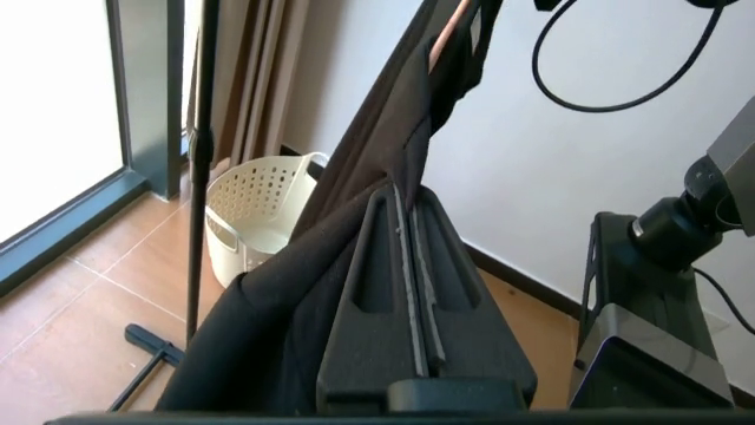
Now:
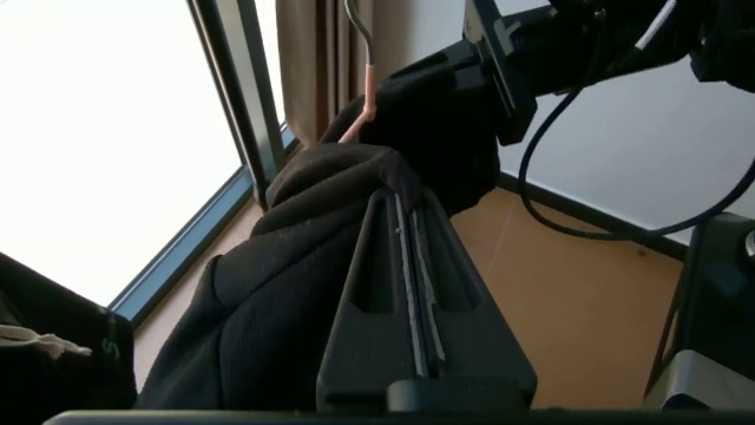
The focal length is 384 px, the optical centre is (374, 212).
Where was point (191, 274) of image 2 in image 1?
[28, 289]
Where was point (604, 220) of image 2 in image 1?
[484, 261]
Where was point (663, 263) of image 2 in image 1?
[529, 302]
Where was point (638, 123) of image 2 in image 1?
[517, 174]
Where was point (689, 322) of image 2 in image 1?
[607, 284]
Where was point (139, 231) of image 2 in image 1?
out of view
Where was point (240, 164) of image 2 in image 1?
[119, 167]
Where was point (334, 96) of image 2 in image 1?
[247, 109]
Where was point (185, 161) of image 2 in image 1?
[50, 147]
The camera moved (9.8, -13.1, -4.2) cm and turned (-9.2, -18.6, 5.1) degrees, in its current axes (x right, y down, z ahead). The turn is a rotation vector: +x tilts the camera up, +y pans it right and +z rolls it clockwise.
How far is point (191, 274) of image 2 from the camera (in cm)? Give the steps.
In image 1: (28, 289)
Lens distortion: small
Corrected for the turn = (28, 289) rotated by (9.2, 18.6, -5.1) degrees = (216, 237)
Disparity in y = 237 - 274 = -37 px
Pixels from centre = 237 - 212 = 25 px
Depth = (focal length * move down - pixels from centre * move ahead) / disparity = (384 * (-13.1) - 25 * (-4.2)) / (-37) = (-5030.4 - (-105)) / (-37) = -4925.4 / (-37) = 133.1 cm
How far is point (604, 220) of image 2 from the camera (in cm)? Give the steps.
In image 1: (484, 261)
Lens distortion: small
Corrected for the turn = (484, 261) rotated by (9.2, 18.6, -5.1) degrees = (639, 184)
Disparity in y = 184 - 220 = -36 px
Pixels from centre = 184 - 212 = -28 px
Depth = (focal length * move down - pixels from centre * move ahead) / disparity = (384 * (-13.1) - (-28) * (-4.2)) / (-36) = (-5030.4 - 117.6) / (-36) = -5148 / (-36) = 143.0 cm
